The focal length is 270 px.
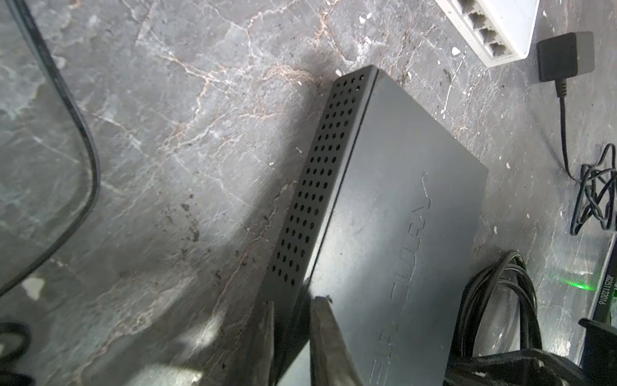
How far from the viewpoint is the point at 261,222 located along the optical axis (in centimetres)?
11.4

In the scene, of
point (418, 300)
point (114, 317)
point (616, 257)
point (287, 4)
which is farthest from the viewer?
point (616, 257)

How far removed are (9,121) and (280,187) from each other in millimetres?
86

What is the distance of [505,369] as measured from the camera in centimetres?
18.3

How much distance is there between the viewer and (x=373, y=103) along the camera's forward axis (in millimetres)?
104

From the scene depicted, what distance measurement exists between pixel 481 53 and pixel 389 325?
0.183 metres

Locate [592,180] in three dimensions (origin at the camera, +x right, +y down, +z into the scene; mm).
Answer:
(327, -15, 335)

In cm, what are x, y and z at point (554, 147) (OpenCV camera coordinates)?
(24.6, -4.4, 28.5)

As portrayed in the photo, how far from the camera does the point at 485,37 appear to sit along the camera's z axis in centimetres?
18.1

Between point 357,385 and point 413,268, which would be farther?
point 413,268

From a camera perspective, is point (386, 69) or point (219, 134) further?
point (386, 69)

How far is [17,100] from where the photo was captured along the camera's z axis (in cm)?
6.9

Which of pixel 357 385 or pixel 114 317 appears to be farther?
pixel 114 317

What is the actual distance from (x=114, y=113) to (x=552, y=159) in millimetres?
363

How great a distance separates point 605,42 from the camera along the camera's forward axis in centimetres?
36.6

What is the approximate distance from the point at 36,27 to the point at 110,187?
1.83 inches

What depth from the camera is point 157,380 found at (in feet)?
0.323

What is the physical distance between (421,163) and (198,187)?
0.308 feet

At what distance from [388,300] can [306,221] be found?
4.9cm

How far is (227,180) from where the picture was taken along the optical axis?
0.343 feet

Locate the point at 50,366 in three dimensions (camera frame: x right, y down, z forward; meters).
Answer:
(-0.076, 0.047, 0.081)

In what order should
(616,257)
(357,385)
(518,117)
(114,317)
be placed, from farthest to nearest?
1. (616,257)
2. (518,117)
3. (114,317)
4. (357,385)

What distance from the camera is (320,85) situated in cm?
12.4
